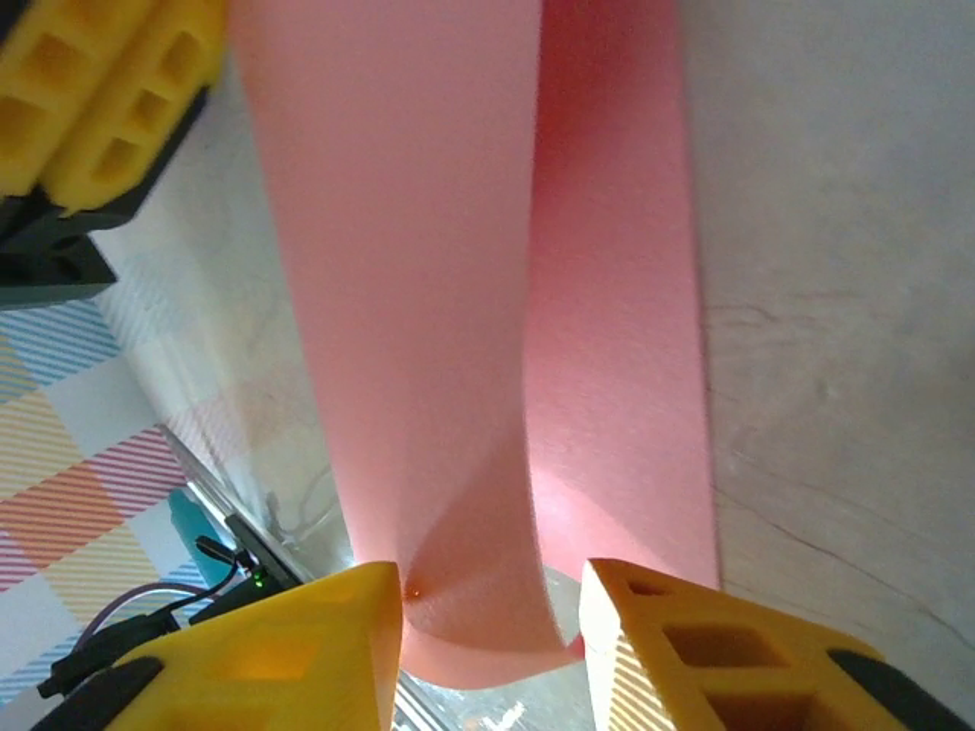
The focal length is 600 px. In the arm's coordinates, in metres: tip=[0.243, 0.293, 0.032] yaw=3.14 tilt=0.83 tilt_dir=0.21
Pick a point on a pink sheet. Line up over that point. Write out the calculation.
Pink sheet: at (393, 107)
Where the gripper would land: (584, 514)
Offset right in the picture ≈ -0.040 m
Offset up in the picture ≈ 0.063 m
Picture right, in the arm's axes = (cos(yaw), sin(yaw)) = (cos(3.14), sin(3.14)) = (-1.000, 0.002)
Picture up, in the arm's axes = (-sin(yaw), cos(yaw)) = (-0.002, -1.000)
Move = offset right × picture right + offset up × picture up = -0.040 × (-1.000, 0.002) + 0.063 × (-0.002, -1.000) = (0.040, -0.063) m
Target = tip + move = (0.243, 0.293) + (0.040, -0.063) = (0.283, 0.230) m
Length of the move = √(0.040² + (-0.063)²) = 0.075 m
Lined up to begin with (within 0.02 m)? 0.075 ≥ 0.02, so no
